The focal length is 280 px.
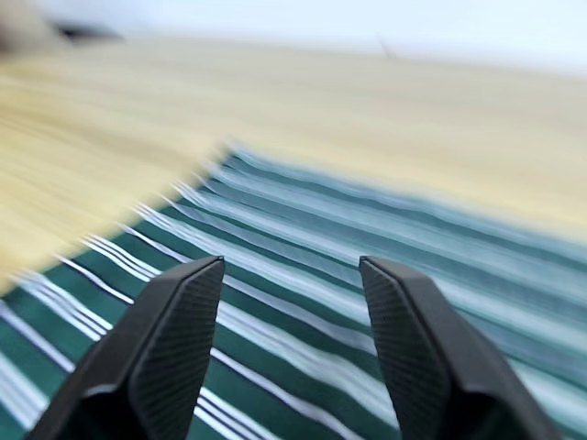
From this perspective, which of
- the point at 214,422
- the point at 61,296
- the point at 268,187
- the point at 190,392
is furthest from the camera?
the point at 268,187

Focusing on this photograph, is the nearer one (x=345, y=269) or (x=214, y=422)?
(x=214, y=422)

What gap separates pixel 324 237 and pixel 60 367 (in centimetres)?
17.4

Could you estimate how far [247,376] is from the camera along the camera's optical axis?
142 mm

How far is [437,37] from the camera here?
0.437 metres

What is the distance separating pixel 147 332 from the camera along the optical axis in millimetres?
58

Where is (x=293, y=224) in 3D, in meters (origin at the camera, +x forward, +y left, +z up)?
(0.216, -0.001, 0.009)

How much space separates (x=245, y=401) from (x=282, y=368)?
0.023m

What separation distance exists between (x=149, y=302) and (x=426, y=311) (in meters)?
0.063

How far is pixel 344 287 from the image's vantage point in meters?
0.175

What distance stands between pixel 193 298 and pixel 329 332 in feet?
0.332

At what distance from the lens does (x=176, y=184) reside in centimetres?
25.9

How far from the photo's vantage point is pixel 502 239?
7.68 inches

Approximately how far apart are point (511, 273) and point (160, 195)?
0.890 feet

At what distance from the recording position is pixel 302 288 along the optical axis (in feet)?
0.578

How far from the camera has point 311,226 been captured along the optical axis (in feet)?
0.695

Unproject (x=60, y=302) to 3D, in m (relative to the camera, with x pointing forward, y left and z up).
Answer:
(0.174, 0.145, -0.041)

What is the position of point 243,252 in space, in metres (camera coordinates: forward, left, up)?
(0.200, 0.035, -0.012)

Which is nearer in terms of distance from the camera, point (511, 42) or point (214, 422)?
point (214, 422)

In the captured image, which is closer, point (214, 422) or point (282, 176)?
point (214, 422)

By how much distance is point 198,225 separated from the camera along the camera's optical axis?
220 millimetres

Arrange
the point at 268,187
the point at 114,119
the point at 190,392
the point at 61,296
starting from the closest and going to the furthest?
the point at 190,392 < the point at 61,296 < the point at 268,187 < the point at 114,119

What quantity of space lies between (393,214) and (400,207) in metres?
0.011
